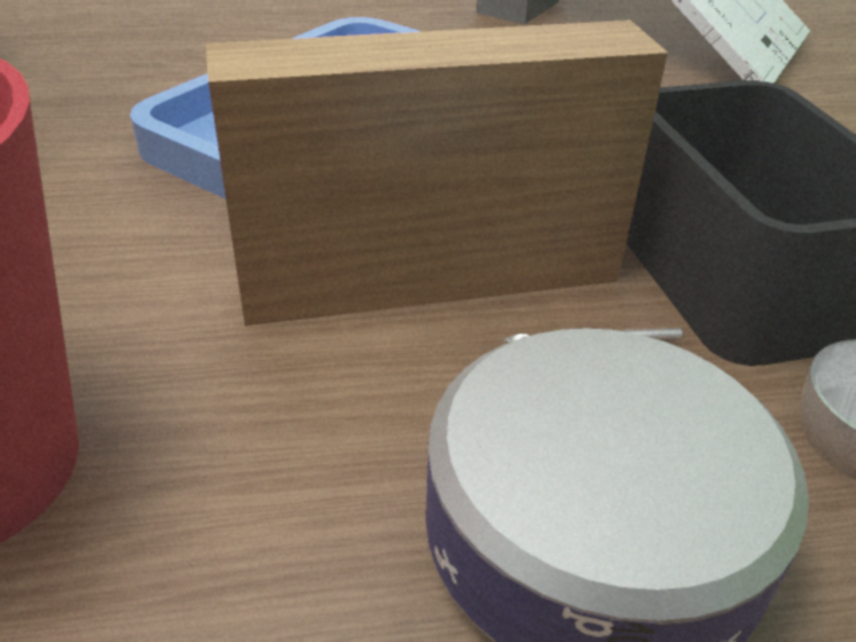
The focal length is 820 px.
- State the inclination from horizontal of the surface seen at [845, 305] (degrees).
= 90
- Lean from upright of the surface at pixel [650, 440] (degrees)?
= 90
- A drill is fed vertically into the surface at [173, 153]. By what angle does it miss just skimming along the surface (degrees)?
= 0
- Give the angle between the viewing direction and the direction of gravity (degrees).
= 50
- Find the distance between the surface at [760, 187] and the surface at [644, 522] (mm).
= 199
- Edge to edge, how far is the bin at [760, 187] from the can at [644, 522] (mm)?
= 42
